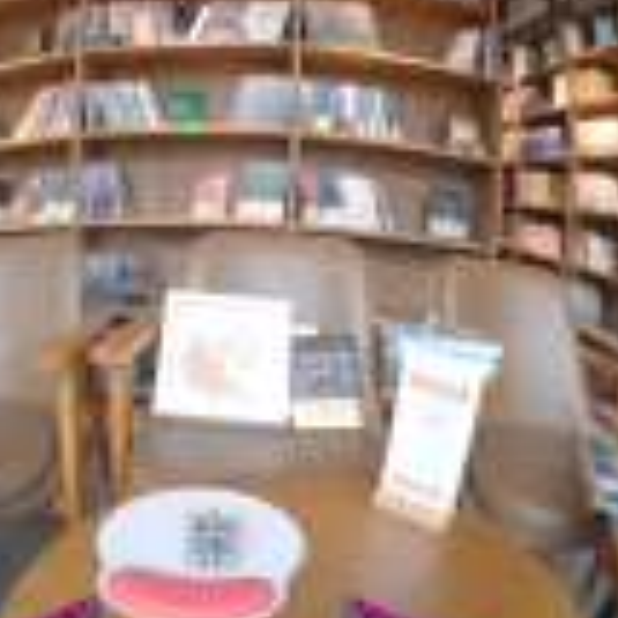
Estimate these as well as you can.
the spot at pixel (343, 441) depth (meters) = 1.03
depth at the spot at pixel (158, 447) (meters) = 0.93
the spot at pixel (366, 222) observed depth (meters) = 2.13
